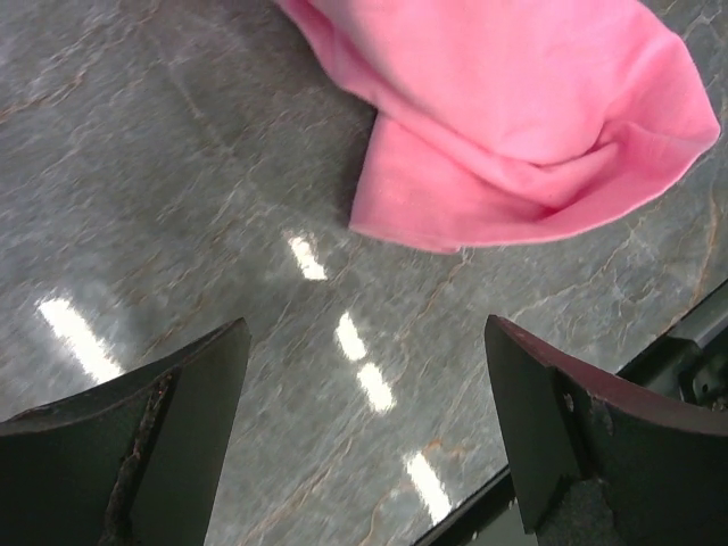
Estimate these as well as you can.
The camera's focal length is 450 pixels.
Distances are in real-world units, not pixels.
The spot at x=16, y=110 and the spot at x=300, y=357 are 5.4 inches apart.
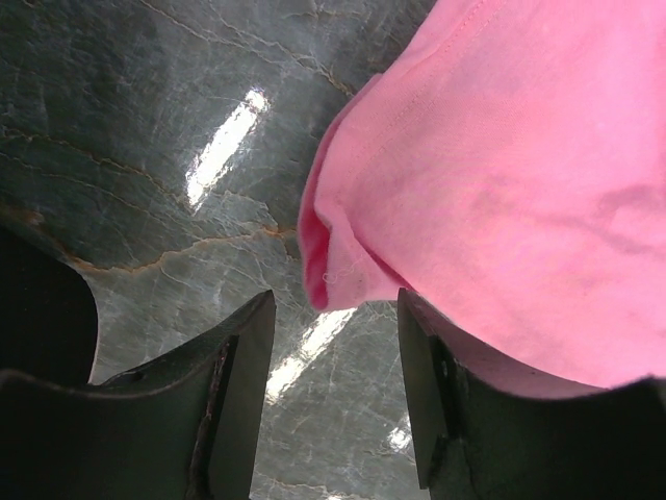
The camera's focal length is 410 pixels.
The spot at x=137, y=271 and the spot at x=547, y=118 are 7.4 inches apart.
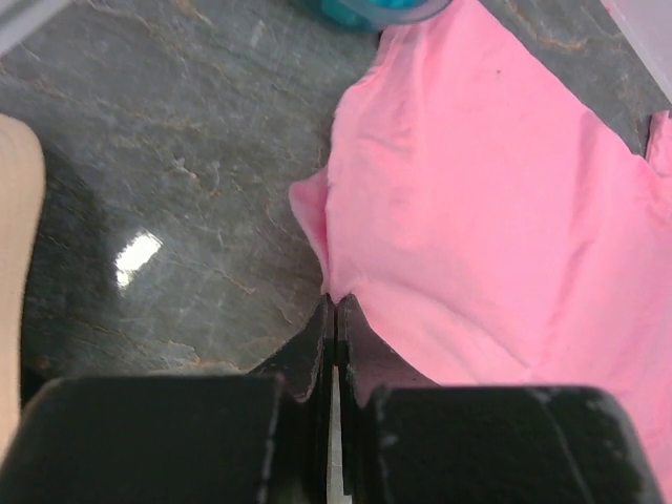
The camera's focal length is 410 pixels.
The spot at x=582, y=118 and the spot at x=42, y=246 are 20.7 inches apart.
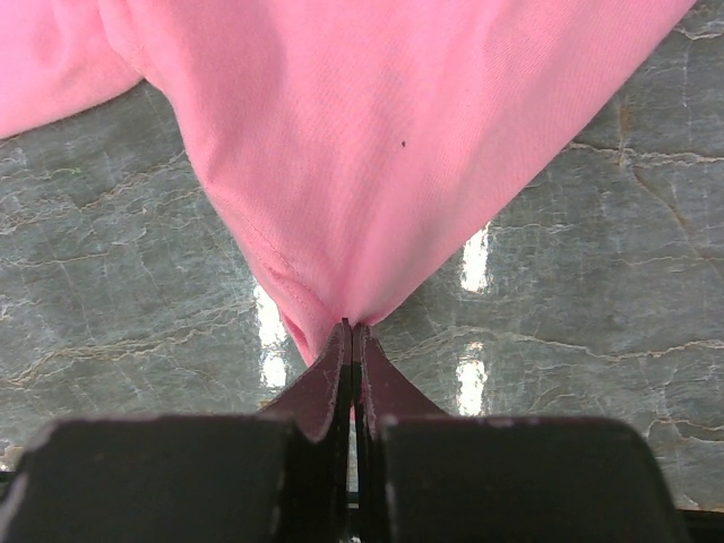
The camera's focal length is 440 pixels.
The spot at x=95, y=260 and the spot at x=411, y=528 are 7.2 inches apart.
